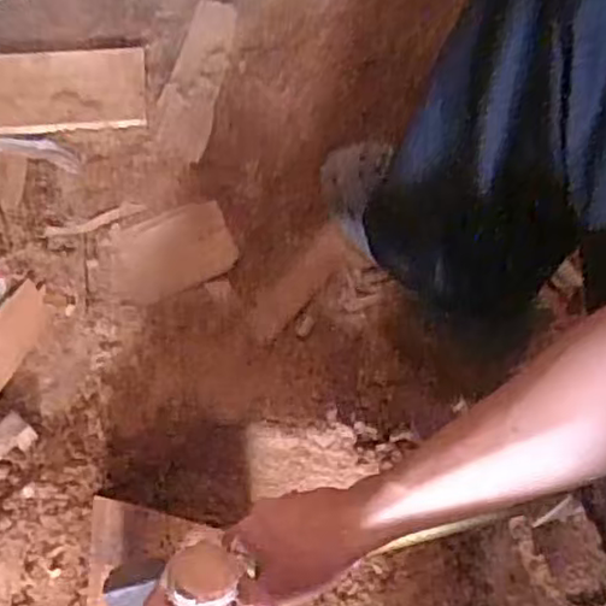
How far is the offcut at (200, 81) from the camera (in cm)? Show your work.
Edge pixels: (215, 0), (172, 158)
Real size ≈ 17.4 cm
Apparent size = √((215 − 172)² + (158 − 0)²) = 164 px
Focal length ≈ 790 px
Distance from the camera = focal length × real size / apparent size = 790 × 17.4 / 164 = 83.8 cm
